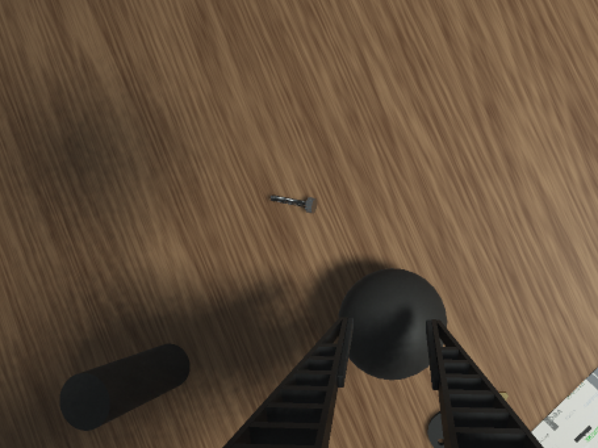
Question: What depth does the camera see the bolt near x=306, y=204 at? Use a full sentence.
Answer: The range from the camera to the bolt near x=306, y=204 is 25.2 cm.

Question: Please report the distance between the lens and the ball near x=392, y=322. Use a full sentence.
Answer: The ball near x=392, y=322 has a depth from the camera of 18.4 cm.

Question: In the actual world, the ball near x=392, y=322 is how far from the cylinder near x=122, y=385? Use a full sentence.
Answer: The Euclidean distance from the ball near x=392, y=322 to the cylinder near x=122, y=385 measures 14.4 cm.

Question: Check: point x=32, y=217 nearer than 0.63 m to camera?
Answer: Yes.

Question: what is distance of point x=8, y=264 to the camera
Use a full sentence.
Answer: The camera sees point x=8, y=264 at a depth of 34.0 cm.

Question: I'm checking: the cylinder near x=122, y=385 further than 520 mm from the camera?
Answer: No.

